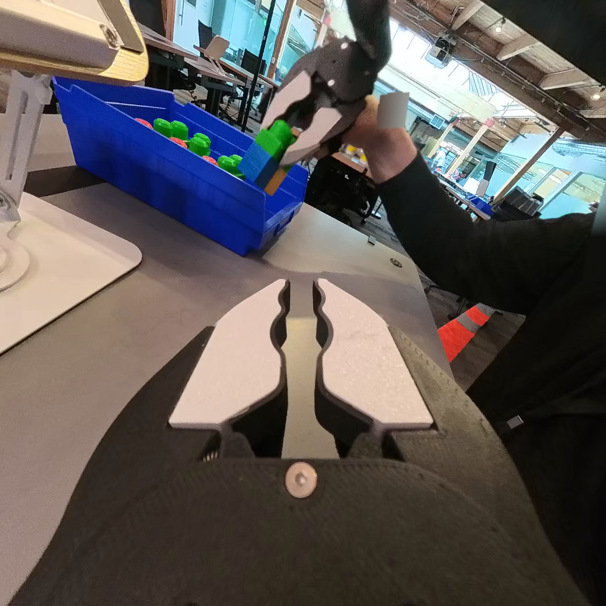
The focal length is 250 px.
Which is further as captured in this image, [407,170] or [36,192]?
[407,170]

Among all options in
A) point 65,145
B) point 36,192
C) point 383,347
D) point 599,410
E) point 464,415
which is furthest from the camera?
point 65,145

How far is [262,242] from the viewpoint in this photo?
13.59 inches

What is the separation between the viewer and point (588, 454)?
0.229 m

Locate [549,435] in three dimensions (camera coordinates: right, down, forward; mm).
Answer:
(251, 135, 258)

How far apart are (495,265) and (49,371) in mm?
519

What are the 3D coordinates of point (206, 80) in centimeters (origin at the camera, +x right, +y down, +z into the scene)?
(-100.9, -233.7, 266.9)

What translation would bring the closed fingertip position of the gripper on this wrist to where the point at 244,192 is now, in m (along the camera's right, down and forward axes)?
(-0.069, -0.120, 0.157)

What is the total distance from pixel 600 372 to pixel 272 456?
0.325 metres

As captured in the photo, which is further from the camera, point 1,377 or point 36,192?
point 36,192

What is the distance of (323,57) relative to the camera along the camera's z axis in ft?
0.983

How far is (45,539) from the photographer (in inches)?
4.97

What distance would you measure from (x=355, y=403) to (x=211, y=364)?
0.044 meters

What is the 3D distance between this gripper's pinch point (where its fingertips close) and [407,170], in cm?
35.3

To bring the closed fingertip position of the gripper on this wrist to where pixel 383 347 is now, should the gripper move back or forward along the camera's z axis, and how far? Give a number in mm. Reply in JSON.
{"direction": "back", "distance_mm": 58}

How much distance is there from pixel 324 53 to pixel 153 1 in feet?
12.781

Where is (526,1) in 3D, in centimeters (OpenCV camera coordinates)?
(232.2, -312.9, 264.0)

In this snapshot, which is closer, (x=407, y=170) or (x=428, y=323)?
(x=407, y=170)

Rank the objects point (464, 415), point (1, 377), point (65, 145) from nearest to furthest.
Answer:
point (464, 415)
point (1, 377)
point (65, 145)

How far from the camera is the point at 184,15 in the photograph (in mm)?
4270

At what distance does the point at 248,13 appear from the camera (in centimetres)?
481.6

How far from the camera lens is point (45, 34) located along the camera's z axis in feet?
0.458

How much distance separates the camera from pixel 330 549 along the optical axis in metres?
0.041

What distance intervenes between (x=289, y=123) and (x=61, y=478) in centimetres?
41.5

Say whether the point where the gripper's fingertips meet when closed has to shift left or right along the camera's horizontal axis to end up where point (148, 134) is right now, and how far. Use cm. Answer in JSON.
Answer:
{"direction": "left", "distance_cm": 17.7}

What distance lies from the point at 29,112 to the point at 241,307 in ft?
0.785

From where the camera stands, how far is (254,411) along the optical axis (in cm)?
6.5
